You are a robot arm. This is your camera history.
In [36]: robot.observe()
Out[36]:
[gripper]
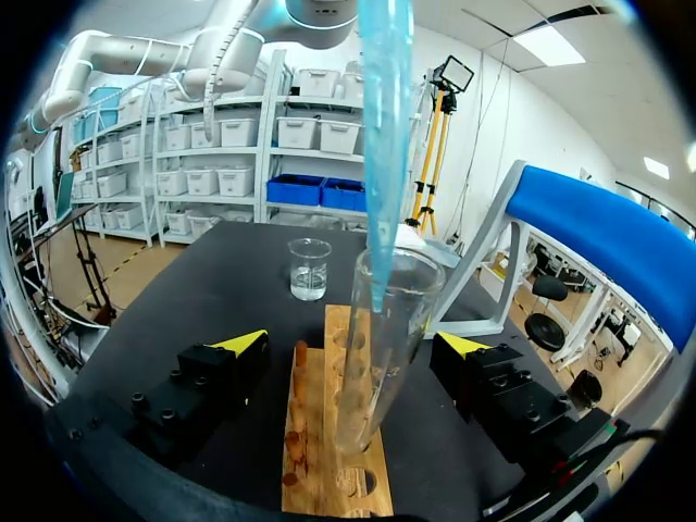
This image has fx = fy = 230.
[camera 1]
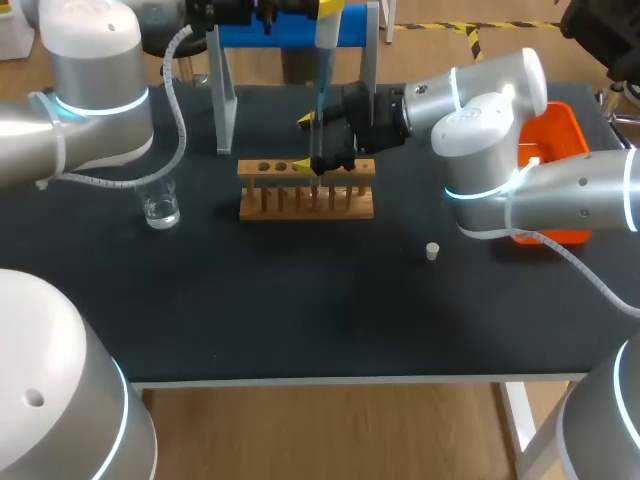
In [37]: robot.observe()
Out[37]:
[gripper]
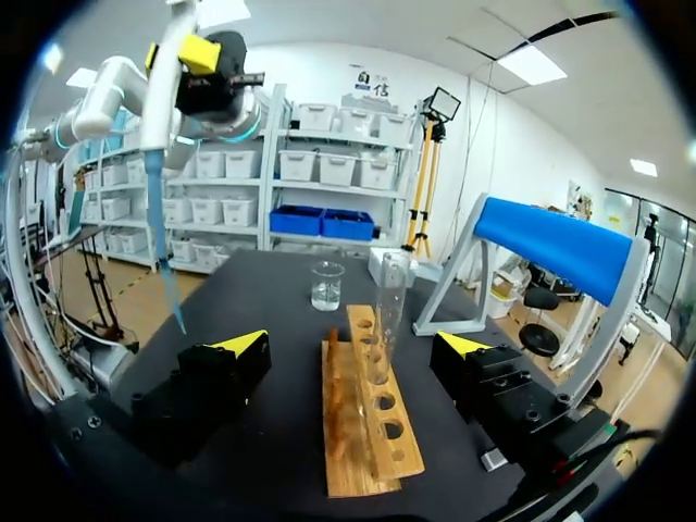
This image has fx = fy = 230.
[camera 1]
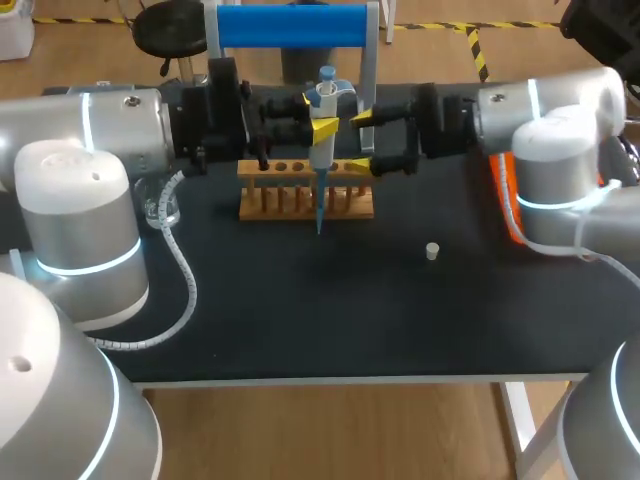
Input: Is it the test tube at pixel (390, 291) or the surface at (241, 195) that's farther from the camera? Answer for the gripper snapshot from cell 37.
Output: The surface at (241, 195)
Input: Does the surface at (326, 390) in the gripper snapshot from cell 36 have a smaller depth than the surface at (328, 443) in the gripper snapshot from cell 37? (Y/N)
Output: Y
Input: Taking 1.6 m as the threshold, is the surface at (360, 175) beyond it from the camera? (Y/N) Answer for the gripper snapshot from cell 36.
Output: Y
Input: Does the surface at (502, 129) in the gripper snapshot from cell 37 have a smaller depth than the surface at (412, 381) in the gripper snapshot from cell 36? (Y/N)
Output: N
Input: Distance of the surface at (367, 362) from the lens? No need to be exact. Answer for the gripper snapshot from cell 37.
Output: Approx. 0.2 m
